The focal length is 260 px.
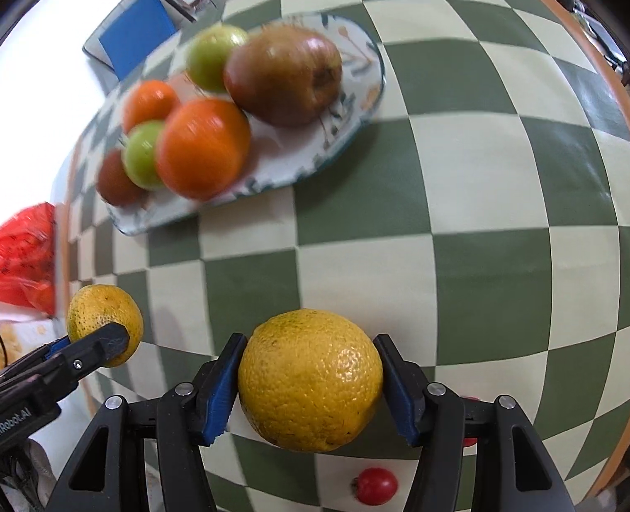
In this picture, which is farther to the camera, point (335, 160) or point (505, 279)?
point (335, 160)

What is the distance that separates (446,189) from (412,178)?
20 mm

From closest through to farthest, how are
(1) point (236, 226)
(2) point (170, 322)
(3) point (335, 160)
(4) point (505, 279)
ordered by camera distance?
1. (4) point (505, 279)
2. (3) point (335, 160)
3. (1) point (236, 226)
4. (2) point (170, 322)

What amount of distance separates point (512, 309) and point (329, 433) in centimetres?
11.8

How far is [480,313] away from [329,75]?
0.497 ft

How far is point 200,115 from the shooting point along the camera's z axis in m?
0.106

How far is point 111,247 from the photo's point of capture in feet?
0.773

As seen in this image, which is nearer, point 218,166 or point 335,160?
point 218,166

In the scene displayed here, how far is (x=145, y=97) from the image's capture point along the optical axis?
0.485 ft

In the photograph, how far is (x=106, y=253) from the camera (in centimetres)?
24.0

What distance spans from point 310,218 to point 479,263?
0.331ft

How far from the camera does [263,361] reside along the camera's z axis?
0.079 m

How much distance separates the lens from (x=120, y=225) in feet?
0.603

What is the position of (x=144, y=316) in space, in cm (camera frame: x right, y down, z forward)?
(-16.8, 5.8, 20.7)

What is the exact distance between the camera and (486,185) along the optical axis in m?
0.117

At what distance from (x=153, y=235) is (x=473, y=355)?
26.6cm

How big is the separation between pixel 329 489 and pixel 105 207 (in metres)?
0.398

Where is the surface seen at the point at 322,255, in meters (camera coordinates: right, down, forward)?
(0.005, 0.000, 0.148)

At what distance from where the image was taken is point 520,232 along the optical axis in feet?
0.359

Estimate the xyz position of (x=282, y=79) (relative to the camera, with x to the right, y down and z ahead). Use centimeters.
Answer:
(-1.4, -8.4, 9.9)

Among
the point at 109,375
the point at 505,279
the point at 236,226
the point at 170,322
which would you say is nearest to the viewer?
the point at 505,279

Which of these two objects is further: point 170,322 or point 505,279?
point 170,322

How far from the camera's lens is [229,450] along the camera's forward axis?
0.559 feet
